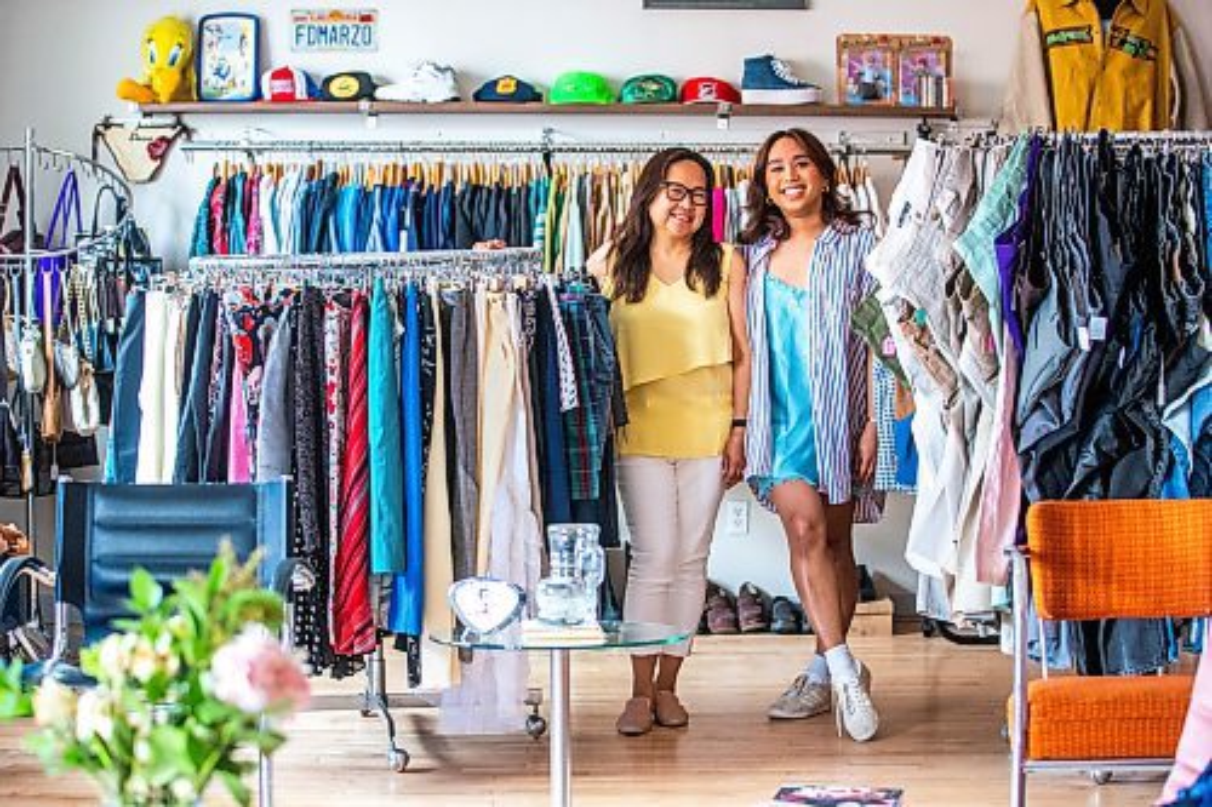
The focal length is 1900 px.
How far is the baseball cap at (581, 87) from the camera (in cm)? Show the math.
Edge pixels: (546, 96), (615, 95)
Actual size across the line of sight ≈ 23.3 cm
Size in the image = √((615 - 546)² + (96 - 95)²) = 69 px
Depth = focal length · actual size / size in the image = 1900 · 23.3 / 69 = 641.6 cm
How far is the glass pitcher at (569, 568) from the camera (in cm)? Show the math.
Edge pixels: (577, 523), (563, 626)
Actual size across the line of sight ≈ 19.4 cm
Size in the image = √((577 - 563)² + (626 - 523)²) = 104 px
Depth = focal length · actual size / size in the image = 1900 · 19.4 / 104 = 354.4 cm
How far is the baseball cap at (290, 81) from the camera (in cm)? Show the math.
Edge pixels: (261, 86), (317, 84)
Actual size across the line of sight ≈ 19.1 cm
Size in the image = √((317 - 261)² + (86 - 84)²) = 56 px
Depth = focal length · actual size / size in the image = 1900 · 19.1 / 56 = 648.0 cm
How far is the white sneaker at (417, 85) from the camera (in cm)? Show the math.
Edge pixels: (376, 90), (458, 89)
Actual size across the line of sight ≈ 27.8 cm
Size in the image = √((458 - 376)² + (90 - 89)²) = 82 px
Depth = focal length · actual size / size in the image = 1900 · 27.8 / 82 = 644.1 cm
